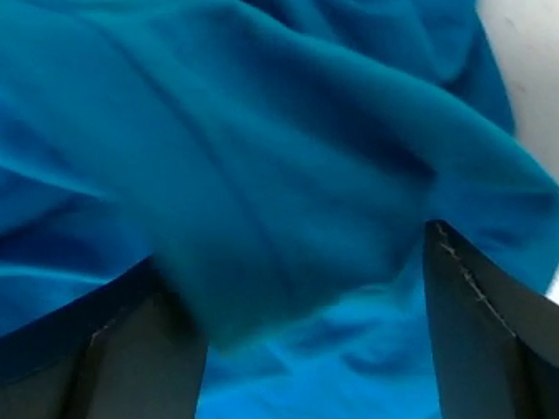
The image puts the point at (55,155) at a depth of 13 cm.
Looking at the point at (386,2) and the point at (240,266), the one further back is the point at (386,2).
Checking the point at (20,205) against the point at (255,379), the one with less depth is the point at (20,205).
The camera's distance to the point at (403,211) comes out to 16 cm.
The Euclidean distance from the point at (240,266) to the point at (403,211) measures 4 cm.
